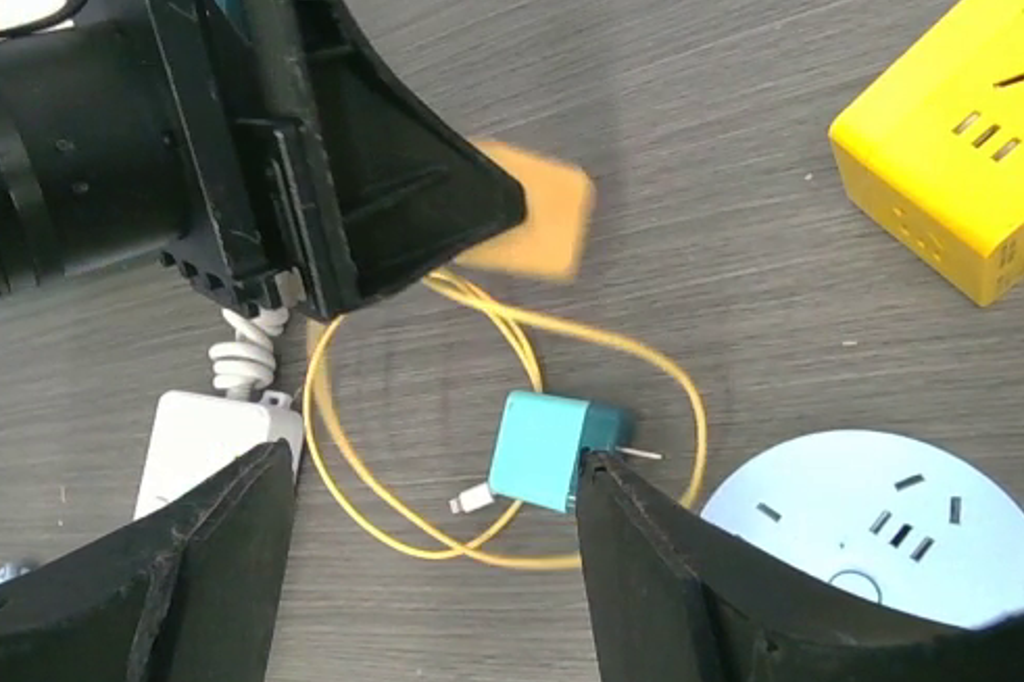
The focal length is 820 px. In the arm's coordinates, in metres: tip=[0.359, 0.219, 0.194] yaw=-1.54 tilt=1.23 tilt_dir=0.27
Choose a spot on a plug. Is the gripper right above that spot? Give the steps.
Plug: pixel (970, 151)
Where the gripper would land: (707, 541)
Error right in the picture ≈ 0.096 m
Error up in the picture ≈ 0.094 m
Picture right, in the arm's axes = (cos(yaw), sin(yaw)) = (cos(-1.54), sin(-1.54)) = (0.031, -1.000)
Picture up, in the arm's axes = (-sin(yaw), cos(yaw)) = (1.000, 0.031)
Move = error right * picture right + error up * picture up = 0.096 * (0.031, -1.000) + 0.094 * (1.000, 0.031) = (0.097, -0.093) m
Target = tip + move = (0.359, 0.219) + (0.097, -0.093) = (0.456, 0.126) m
Distance to move = sqrt(0.097^2 + (-0.093)^2) = 0.134 m
Lined up (within 0.02 m)? 0.134 >= 0.02, so no
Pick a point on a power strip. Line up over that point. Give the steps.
Power strip: pixel (201, 432)
Where the gripper would land: (707, 541)
Error right in the picture ≈ -0.226 m
Error up in the picture ≈ 0.058 m
Picture right, in the arm's axes = (cos(yaw), sin(yaw)) = (cos(-1.54), sin(-1.54)) = (0.031, -1.000)
Picture up, in the arm's axes = (-sin(yaw), cos(yaw)) = (1.000, 0.031)
Move = error right * picture right + error up * picture up = -0.226 * (0.031, -1.000) + 0.058 * (1.000, 0.031) = (0.051, 0.228) m
Target = tip + move = (0.359, 0.219) + (0.051, 0.228) = (0.410, 0.447) m
Distance to move = sqrt(0.051^2 + 0.228^2) = 0.234 m
Lined up to begin with (within 0.02 m)? 0.234 >= 0.02, so no
